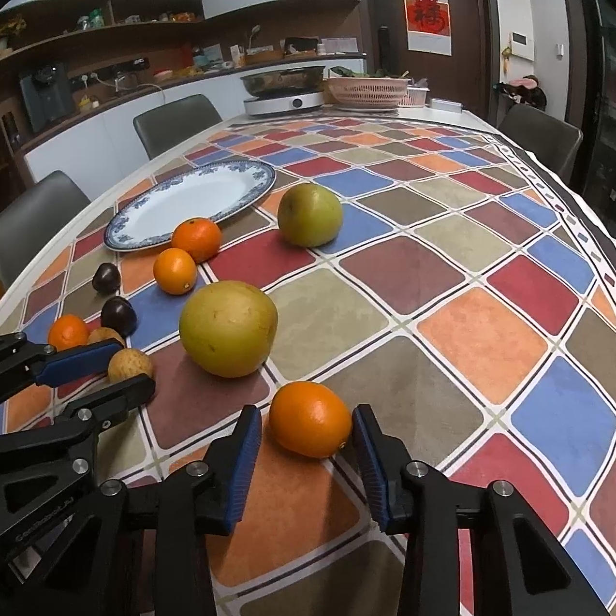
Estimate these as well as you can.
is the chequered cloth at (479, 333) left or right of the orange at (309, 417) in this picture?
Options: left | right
right
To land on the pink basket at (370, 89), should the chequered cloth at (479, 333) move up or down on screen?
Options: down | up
up
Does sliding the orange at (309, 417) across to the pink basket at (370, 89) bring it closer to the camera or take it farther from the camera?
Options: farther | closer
farther
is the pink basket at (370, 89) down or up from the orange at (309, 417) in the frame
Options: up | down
up
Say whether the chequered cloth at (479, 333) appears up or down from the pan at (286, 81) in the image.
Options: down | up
down
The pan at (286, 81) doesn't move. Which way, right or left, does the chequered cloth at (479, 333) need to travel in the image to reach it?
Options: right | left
left
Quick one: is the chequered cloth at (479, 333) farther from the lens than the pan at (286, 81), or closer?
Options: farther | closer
closer
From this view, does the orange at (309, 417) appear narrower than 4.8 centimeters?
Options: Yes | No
Yes
